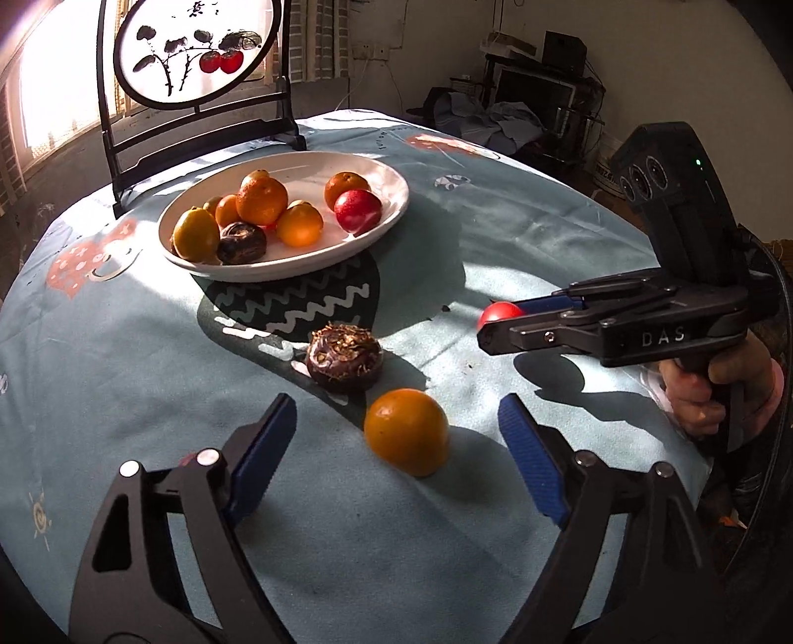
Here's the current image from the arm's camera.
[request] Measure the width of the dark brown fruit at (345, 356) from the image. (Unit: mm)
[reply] About 42 millimetres.
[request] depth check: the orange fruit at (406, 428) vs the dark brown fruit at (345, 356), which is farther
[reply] The dark brown fruit.
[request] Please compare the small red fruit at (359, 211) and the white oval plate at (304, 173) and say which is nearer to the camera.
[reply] The small red fruit.
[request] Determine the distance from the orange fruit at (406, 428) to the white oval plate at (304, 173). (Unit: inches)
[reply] About 13.8 inches.
